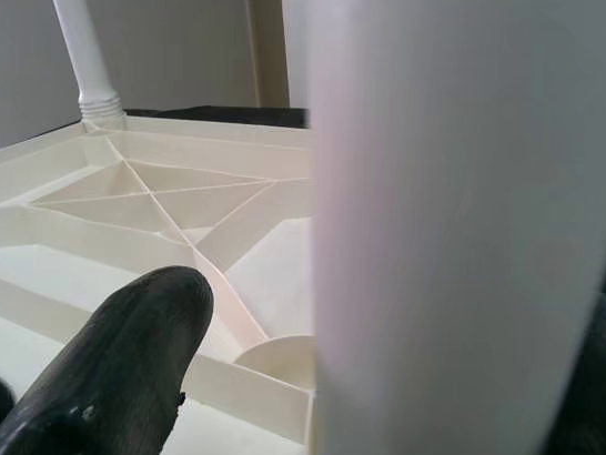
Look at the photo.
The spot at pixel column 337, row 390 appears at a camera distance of 6.8cm.
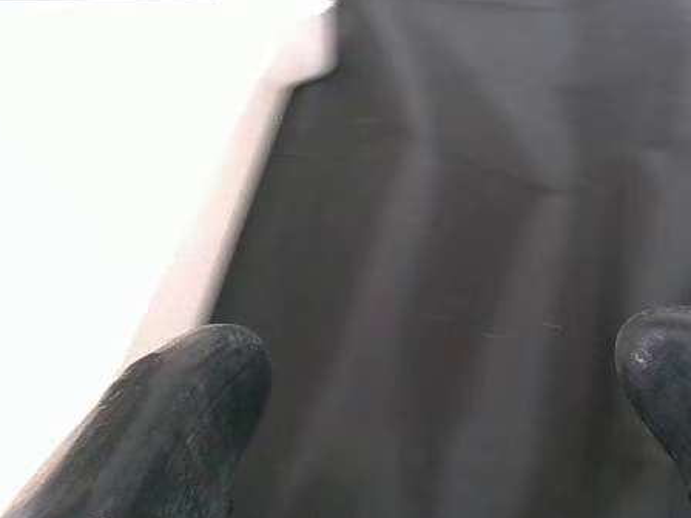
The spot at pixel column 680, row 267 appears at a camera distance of 16.3cm.
